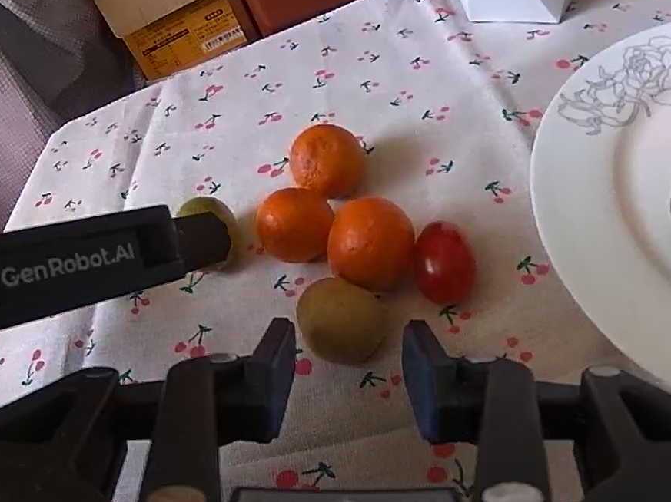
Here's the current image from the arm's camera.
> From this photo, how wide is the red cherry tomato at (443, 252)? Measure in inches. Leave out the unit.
0.8
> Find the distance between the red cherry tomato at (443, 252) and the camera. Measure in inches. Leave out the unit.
7.0
